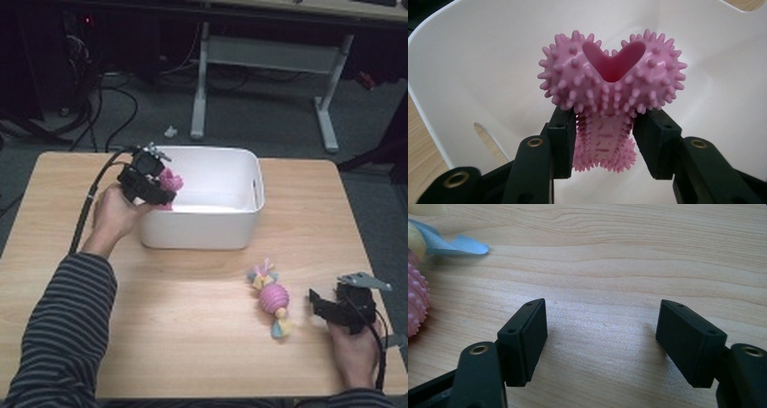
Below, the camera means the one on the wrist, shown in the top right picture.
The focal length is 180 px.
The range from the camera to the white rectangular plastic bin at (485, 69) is 15.9 centimeters.
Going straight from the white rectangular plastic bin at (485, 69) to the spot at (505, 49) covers 2.4 centimeters.
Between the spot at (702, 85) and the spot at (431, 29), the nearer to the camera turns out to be the spot at (431, 29).
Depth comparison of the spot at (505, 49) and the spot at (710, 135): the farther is the spot at (710, 135).
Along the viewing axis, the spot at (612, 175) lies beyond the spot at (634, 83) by 13.3 centimeters.
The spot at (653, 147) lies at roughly 7.7 centimeters from the camera.
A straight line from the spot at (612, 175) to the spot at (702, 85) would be 16.6 centimeters long.
